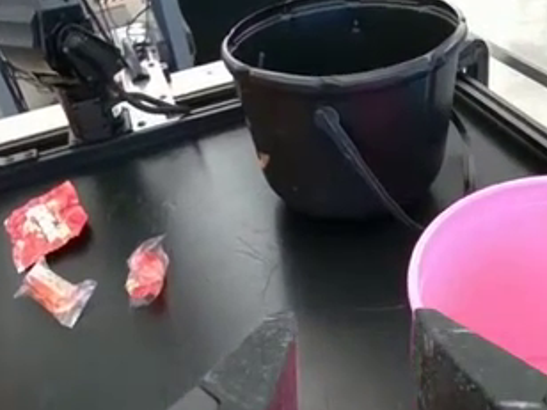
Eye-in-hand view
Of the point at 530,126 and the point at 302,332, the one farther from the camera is the point at 530,126.
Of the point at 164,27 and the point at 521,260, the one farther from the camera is the point at 164,27.
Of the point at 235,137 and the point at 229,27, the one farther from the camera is the point at 229,27.
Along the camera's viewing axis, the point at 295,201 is 449 millimeters out.
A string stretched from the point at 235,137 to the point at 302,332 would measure 282 millimeters.
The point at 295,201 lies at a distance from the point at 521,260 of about 196 millimeters.
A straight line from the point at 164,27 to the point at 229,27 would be 467 millimeters long.
